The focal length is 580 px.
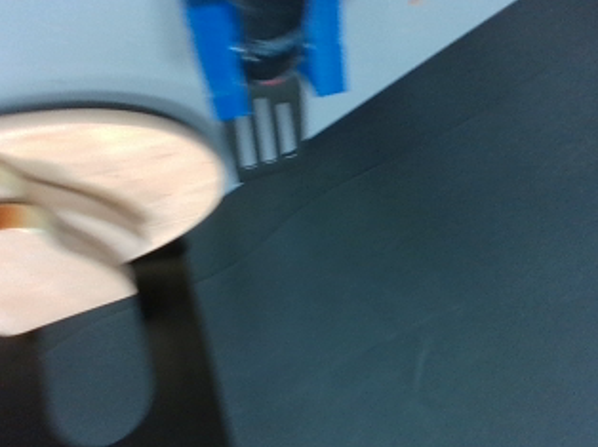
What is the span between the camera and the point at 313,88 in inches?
8.31

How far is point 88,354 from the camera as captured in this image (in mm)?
556

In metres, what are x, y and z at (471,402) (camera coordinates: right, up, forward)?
(0.110, -0.114, 0.371)

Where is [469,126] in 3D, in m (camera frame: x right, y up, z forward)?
(0.128, 0.073, 0.435)

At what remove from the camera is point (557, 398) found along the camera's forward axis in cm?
34.7

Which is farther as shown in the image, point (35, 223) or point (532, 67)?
point (532, 67)

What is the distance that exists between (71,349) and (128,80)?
1.315ft

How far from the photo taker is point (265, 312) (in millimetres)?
478

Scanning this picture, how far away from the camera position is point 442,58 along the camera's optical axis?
0.467 meters

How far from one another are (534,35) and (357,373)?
0.931 ft

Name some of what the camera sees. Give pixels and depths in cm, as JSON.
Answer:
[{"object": "round wooden board", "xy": [92, 187], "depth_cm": 26.8}, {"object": "blue-handled fork", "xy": [273, 73], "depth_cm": 20.6}]

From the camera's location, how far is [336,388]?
0.424 meters

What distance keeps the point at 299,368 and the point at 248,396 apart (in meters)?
0.051

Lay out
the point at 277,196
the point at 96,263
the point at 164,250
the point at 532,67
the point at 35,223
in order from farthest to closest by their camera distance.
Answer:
the point at 277,196 > the point at 532,67 > the point at 164,250 > the point at 96,263 > the point at 35,223

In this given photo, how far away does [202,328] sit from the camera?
12.38 inches

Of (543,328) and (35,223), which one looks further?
(543,328)

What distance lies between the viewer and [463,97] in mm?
446

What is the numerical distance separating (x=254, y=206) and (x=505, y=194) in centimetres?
21.6
